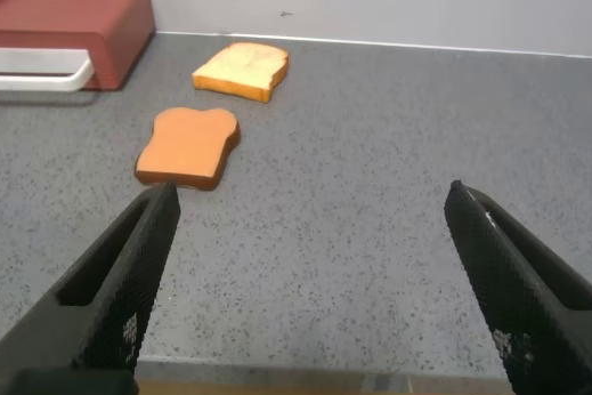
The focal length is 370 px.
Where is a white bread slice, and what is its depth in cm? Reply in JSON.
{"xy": [244, 70], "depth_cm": 45.2}
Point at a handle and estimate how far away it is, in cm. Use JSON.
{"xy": [29, 62], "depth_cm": 41.3}
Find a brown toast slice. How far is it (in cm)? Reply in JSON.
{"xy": [196, 135], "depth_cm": 36.0}
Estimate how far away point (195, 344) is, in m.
0.24
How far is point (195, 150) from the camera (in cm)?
34.6
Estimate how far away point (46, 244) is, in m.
0.29
